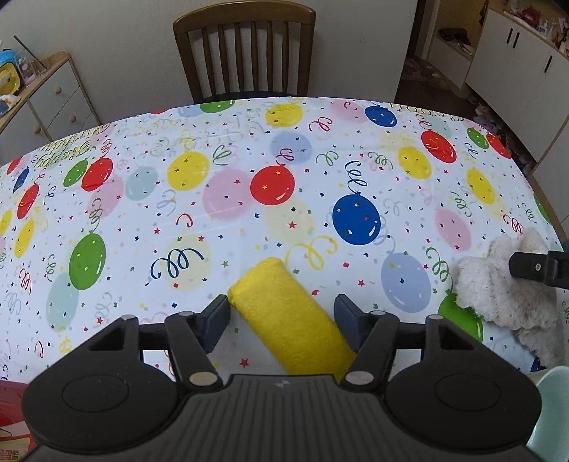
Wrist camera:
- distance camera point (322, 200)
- Close to 20.8 cm.
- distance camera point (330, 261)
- Close to 18.2 cm.
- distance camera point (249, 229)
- Close to 19.5 cm.
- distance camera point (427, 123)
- Close to 26.9 cm.
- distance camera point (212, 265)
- Close to 18.1 cm.
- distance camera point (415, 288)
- Close to 17.0 cm.
